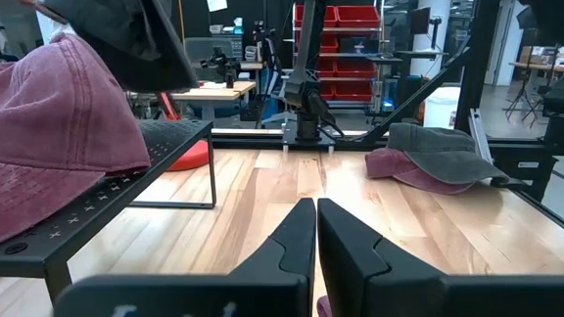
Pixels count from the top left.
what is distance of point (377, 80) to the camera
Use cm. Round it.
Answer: Approx. 452 centimeters.
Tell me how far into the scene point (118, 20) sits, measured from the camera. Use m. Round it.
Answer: Approx. 0.34 meters.
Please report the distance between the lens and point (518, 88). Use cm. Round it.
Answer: Approx. 445 centimeters.
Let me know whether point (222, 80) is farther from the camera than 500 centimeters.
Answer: No.
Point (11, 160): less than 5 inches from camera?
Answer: No.
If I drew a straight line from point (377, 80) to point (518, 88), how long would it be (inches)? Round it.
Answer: Approx. 80 inches.
